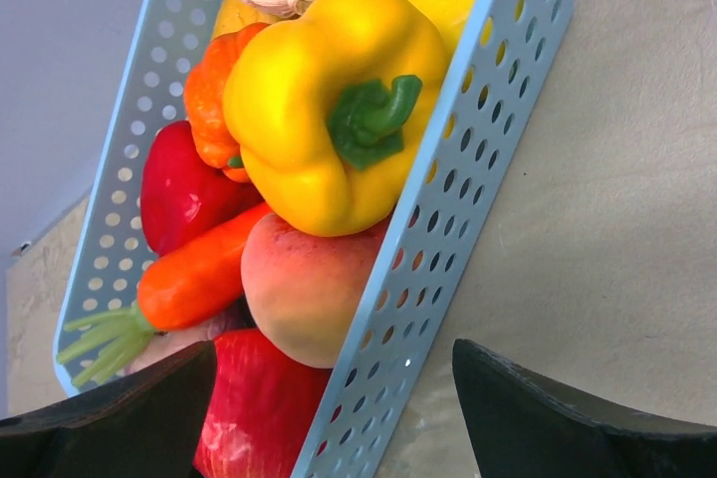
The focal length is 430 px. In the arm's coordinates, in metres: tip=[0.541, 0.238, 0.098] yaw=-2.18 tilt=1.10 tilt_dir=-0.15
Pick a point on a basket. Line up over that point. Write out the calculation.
Basket: at (480, 115)
Spot straight below the gripper: (399, 346)
Error right in the picture ≈ 0.051 m
Error up in the picture ≈ 0.076 m
Picture right, in the arm's axes = (cos(yaw), sin(yaw)) = (cos(-2.18), sin(-2.18)) = (-0.572, -0.820)
Picture up, in the arm's axes = (-sin(yaw), cos(yaw)) = (0.820, -0.572)
Move = error right × picture right + error up × picture up = 0.051 × (-0.572, -0.820) + 0.076 × (0.820, -0.572) = (0.033, -0.085) m
New position = tip + move = (0.541, 0.238) + (0.033, -0.085) = (0.574, 0.153) m
Distance to move = √(0.033² + (-0.085)²) = 0.091 m
Lined up to begin with (within 0.02 m)? 0.091 ≥ 0.02, so no
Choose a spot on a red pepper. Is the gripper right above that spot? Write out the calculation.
Red pepper: at (190, 198)
Spot straight below the gripper: (399, 346)
Error right in the picture ≈ -0.106 m
Error up in the picture ≈ 0.076 m
Picture right, in the arm's axes = (cos(yaw), sin(yaw)) = (cos(-2.18), sin(-2.18)) = (-0.572, -0.820)
Picture up, in the arm's axes = (-sin(yaw), cos(yaw)) = (0.820, -0.572)
Move = error right × picture right + error up × picture up = -0.106 × (-0.572, -0.820) + 0.076 × (0.820, -0.572) = (0.123, 0.043) m
New position = tip + move = (0.541, 0.238) + (0.123, 0.043) = (0.664, 0.281) m
Distance to move = √(0.123² + 0.043²) = 0.130 m
Lined up (within 0.02 m)? 0.130 ≥ 0.02, so no
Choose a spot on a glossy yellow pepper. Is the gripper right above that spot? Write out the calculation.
Glossy yellow pepper: at (334, 87)
Spot straight below the gripper: (399, 346)
Error right in the picture ≈ 0.028 m (measured in the arm's xy plane; from this camera angle, the point appears left of the landing spot)
Error up in the picture ≈ 0.073 m
Picture right, in the arm's axes = (cos(yaw), sin(yaw)) = (cos(-2.18), sin(-2.18)) = (-0.572, -0.820)
Picture up, in the arm's axes = (-sin(yaw), cos(yaw)) = (0.820, -0.572)
Move = error right × picture right + error up × picture up = 0.028 × (-0.572, -0.820) + 0.073 × (0.820, -0.572) = (0.044, -0.065) m
New position = tip + move = (0.541, 0.238) + (0.044, -0.065) = (0.585, 0.173) m
Distance to move = √(0.044² + (-0.065)²) = 0.078 m
Lined up (within 0.02 m)? 0.078 ≥ 0.02, so no
